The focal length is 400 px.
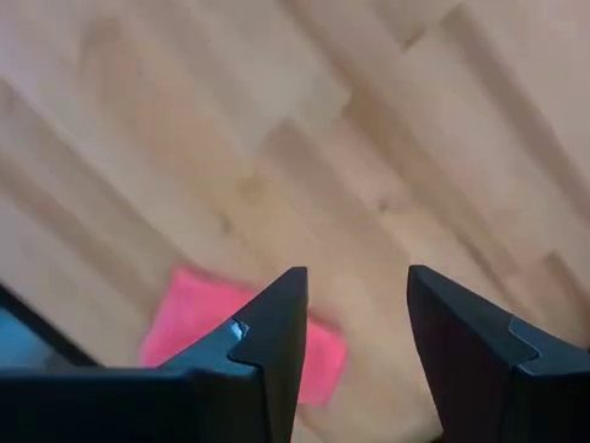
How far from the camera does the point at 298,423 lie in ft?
1.28

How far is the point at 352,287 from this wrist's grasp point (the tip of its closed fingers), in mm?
231

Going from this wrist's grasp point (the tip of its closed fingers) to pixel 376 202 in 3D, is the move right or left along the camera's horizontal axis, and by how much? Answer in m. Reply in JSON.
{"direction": "right", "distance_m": 0.044}

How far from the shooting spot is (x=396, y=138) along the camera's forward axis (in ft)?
0.93

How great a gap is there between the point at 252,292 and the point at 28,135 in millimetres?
208

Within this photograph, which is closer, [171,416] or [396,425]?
[171,416]

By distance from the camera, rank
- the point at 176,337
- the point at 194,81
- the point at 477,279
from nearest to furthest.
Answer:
1. the point at 194,81
2. the point at 477,279
3. the point at 176,337

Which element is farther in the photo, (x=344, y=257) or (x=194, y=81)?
(x=344, y=257)

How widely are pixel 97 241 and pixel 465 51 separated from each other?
31.7 cm

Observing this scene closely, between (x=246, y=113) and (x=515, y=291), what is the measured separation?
257mm

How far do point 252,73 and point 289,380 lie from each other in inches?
9.46

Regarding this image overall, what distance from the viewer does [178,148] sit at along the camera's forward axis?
0.993ft

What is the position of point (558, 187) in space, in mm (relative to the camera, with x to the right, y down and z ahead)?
(198, -25, 281)

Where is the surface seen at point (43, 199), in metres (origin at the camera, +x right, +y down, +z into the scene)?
(-0.199, -0.017, 0.333)

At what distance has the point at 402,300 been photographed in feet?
1.09

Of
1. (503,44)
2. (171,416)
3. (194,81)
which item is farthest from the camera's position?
(194,81)

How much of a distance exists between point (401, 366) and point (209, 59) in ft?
0.98

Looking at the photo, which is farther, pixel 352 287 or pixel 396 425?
pixel 396 425

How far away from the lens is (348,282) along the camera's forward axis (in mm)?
333

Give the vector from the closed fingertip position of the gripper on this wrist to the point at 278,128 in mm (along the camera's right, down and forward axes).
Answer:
(-31, -84, 179)

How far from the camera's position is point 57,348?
0.39 meters

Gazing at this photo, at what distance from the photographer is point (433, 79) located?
266mm

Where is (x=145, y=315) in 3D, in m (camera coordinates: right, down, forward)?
(-0.132, 0.084, 0.367)

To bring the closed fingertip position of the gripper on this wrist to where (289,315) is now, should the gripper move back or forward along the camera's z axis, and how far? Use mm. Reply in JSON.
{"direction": "back", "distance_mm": 32}

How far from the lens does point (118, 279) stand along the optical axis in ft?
1.17

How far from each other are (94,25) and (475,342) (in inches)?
12.26

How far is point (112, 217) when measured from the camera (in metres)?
0.33
